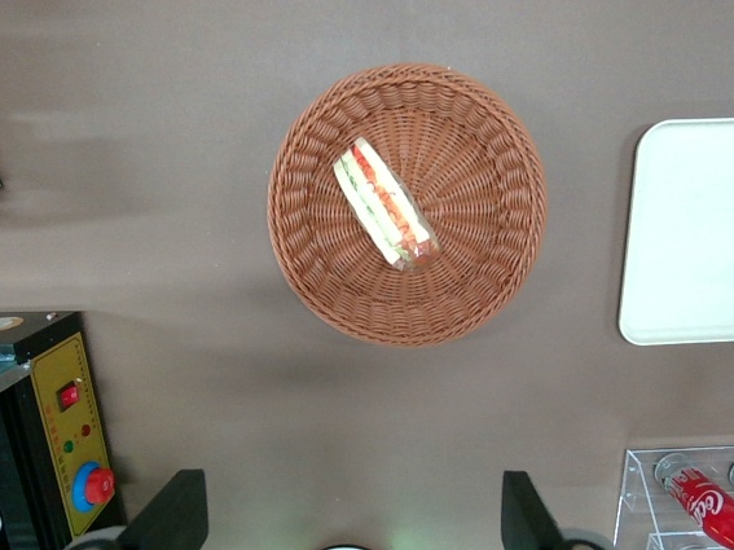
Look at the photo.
will need to grip the basket at column 496, row 277, how wide is it
[A] 23.4 in
[B] 11.4 in
[C] 16.3 in
Answer: B
The sandwich at column 383, row 203 width?
[A] 3.8 in
[B] 2.1 in
Answer: B
Compute the norm of the vector from the sandwich at column 383, row 203 to the basket at column 496, row 277.
[A] 6.6 in
[B] 1.6 in
[C] 3.2 in
Answer: A
